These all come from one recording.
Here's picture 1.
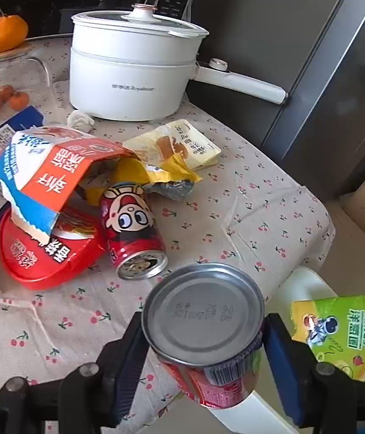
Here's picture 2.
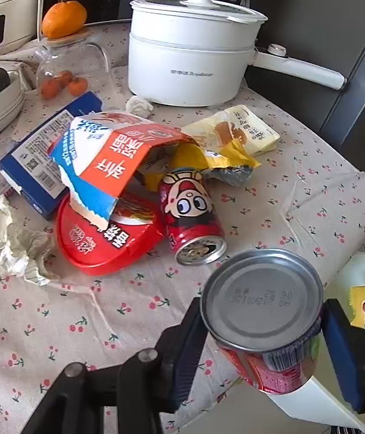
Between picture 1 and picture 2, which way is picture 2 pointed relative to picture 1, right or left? Left
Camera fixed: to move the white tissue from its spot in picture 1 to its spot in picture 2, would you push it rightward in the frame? Yes
